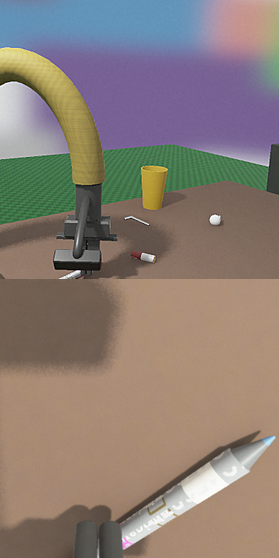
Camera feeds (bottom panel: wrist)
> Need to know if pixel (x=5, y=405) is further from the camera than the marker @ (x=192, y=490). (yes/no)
no
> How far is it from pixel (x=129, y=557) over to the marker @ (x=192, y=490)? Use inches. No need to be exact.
Close to 3 in.
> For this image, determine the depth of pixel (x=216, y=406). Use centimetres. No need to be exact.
Its depth is about 10 cm.
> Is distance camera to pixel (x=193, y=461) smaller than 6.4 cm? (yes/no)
no
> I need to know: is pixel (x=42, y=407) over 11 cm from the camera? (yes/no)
no
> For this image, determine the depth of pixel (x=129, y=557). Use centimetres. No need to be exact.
Depth: 15 cm.
